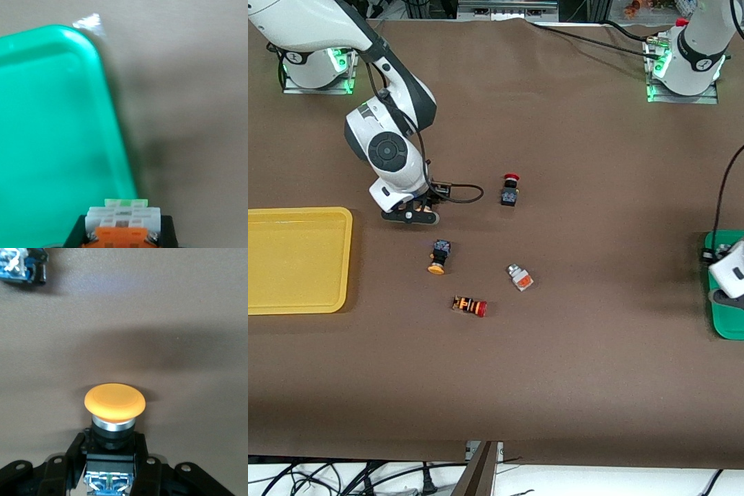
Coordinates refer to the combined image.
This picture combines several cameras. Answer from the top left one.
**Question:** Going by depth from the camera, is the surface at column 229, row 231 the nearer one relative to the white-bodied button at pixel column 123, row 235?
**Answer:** nope

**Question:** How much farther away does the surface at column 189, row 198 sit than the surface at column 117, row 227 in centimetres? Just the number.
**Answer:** 17.4

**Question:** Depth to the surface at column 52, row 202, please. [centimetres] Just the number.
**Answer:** 32.4

